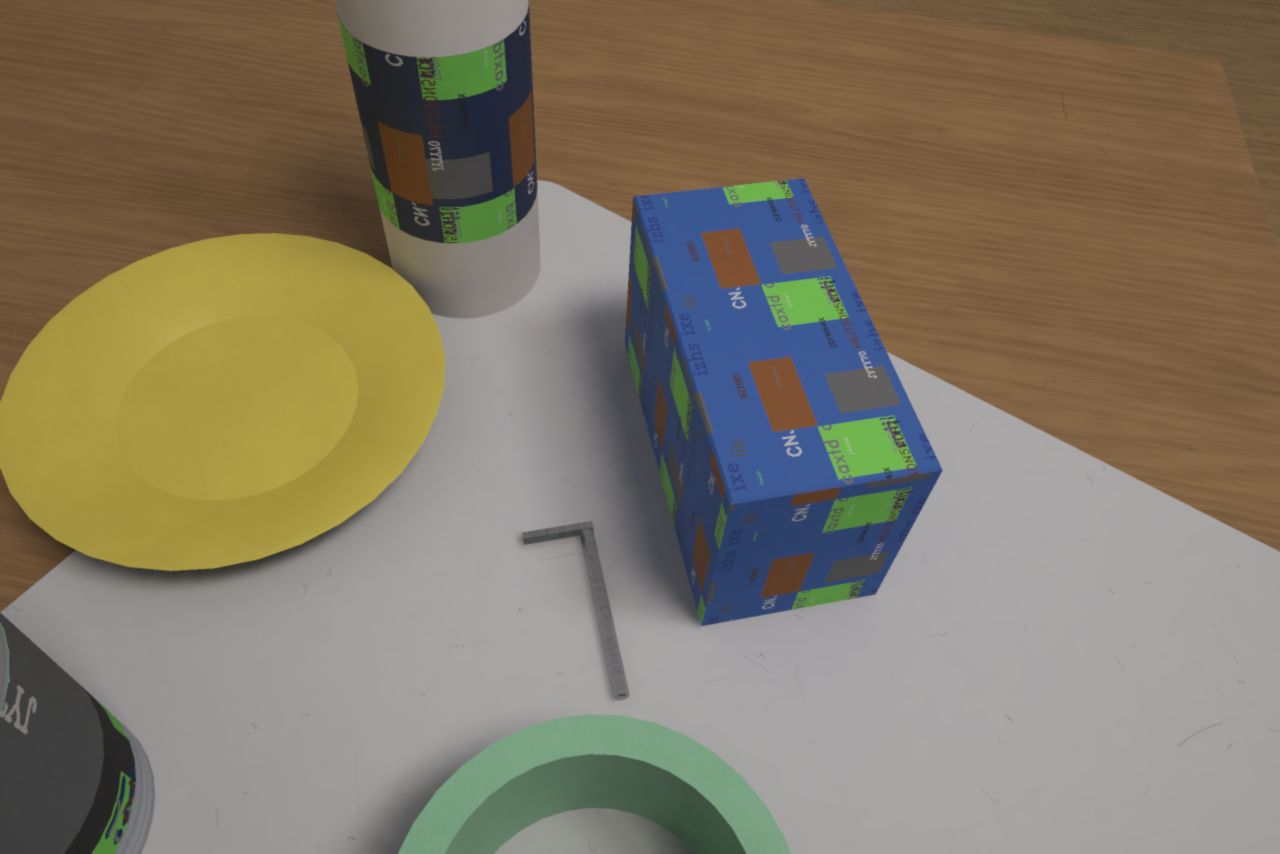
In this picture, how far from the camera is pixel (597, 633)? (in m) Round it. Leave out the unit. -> 0.31
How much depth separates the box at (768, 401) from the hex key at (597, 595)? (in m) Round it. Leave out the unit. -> 0.04
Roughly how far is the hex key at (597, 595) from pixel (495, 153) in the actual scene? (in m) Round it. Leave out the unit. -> 0.15
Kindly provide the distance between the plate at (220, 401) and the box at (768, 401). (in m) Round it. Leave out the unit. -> 0.20
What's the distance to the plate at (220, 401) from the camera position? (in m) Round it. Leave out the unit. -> 0.35
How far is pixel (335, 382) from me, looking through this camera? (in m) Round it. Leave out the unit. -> 0.36
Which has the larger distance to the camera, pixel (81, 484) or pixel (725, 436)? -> pixel (81, 484)
